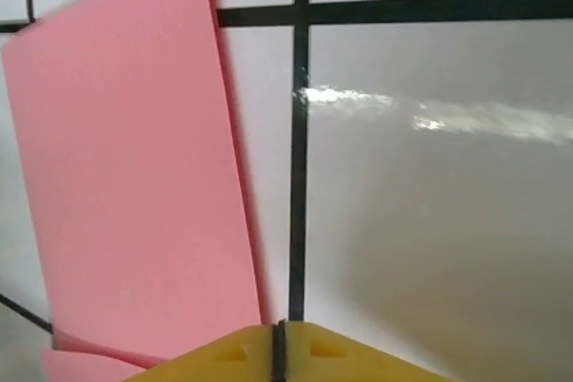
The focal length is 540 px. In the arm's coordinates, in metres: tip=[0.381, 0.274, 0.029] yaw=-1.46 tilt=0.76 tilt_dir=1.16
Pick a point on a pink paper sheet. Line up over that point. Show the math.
Pink paper sheet: pixel (119, 94)
Where the gripper would land: (333, 321)
Error right in the image ~ -0.062 m
Error up in the image ~ 0.045 m
Image right, in the arm's axes = (cos(yaw), sin(yaw)) = (cos(-1.46), sin(-1.46)) = (0.111, -0.994)
Image up, in the arm's axes = (-sin(yaw), cos(yaw)) = (0.994, 0.111)
Move = error right * image right + error up * image up = -0.062 * (0.111, -0.994) + 0.045 * (0.994, 0.111) = (0.038, 0.067) m
Target = tip + move = (0.381, 0.274) + (0.038, 0.067) = (0.419, 0.341) m
Distance to move = sqrt(0.038**2 + 0.067**2) = 0.077 m
Lined up before moving (within 0.02 m)? 0.077 >= 0.02, so no
